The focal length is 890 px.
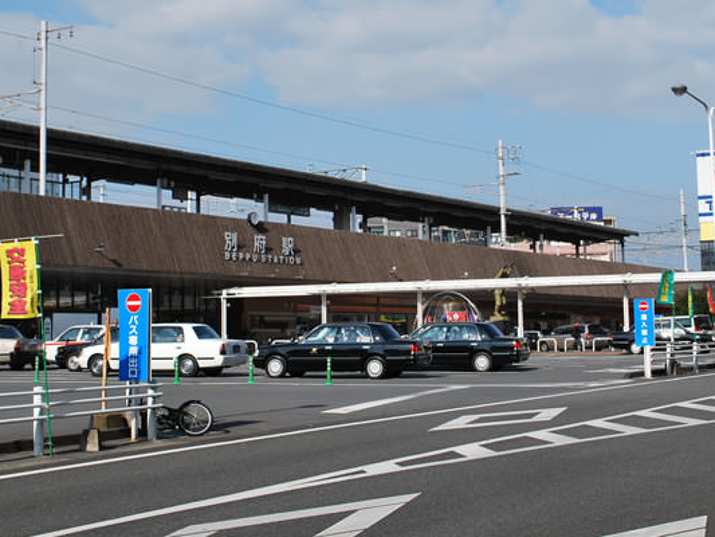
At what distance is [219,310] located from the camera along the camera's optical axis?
50477 mm

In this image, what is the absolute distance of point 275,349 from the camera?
27117 millimetres

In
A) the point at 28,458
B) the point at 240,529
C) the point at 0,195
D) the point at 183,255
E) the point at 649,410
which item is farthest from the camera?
the point at 183,255

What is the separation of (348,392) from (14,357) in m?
17.4

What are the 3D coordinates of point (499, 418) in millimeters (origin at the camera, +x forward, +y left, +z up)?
(14918, -2405, -2530)

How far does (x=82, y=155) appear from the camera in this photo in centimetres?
4282

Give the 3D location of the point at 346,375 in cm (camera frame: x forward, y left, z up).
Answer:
(2889, 35, -347)

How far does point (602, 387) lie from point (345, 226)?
37.0 meters

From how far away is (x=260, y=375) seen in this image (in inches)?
1151

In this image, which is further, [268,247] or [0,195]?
[268,247]

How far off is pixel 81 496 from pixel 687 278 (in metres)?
36.3

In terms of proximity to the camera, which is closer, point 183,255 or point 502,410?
point 502,410

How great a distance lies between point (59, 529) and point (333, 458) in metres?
4.16

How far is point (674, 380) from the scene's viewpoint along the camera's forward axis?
24.0 m

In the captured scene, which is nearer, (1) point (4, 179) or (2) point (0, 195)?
(2) point (0, 195)

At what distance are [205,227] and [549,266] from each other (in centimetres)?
3260

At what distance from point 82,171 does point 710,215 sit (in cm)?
3030

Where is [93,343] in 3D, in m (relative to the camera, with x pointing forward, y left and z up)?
(30.21, 8.86, -2.50)

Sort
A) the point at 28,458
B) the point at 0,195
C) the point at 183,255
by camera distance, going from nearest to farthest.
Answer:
1. the point at 28,458
2. the point at 0,195
3. the point at 183,255

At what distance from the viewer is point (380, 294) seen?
55146mm

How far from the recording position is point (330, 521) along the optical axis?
286 inches

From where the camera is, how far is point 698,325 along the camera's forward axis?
5728 cm

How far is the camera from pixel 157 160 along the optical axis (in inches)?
1788
